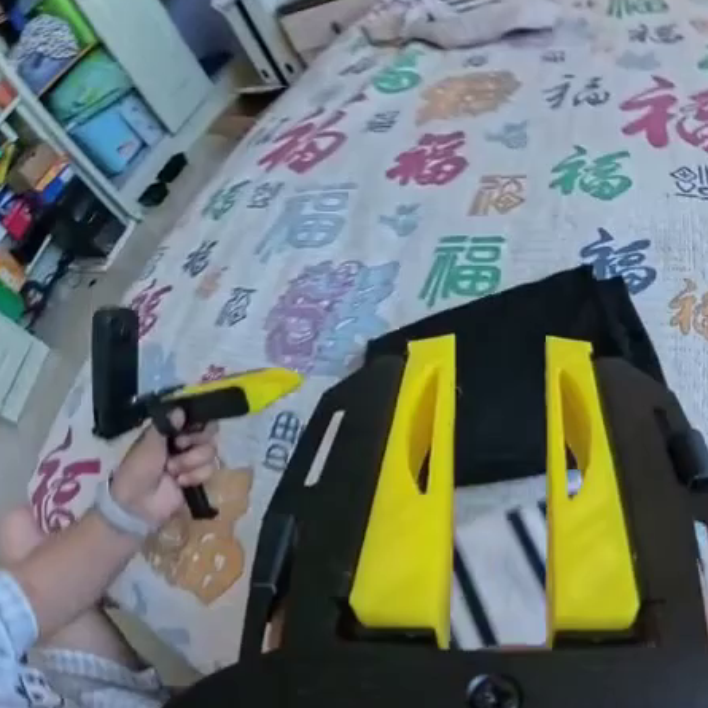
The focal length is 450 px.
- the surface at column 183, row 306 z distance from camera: 72.7 cm
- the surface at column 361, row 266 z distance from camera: 57.1 cm
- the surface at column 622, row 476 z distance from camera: 6.7 cm
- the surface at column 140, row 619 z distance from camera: 48.6 cm
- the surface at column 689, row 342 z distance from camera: 32.8 cm
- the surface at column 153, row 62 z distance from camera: 197.2 cm
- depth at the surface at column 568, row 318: 34.9 cm
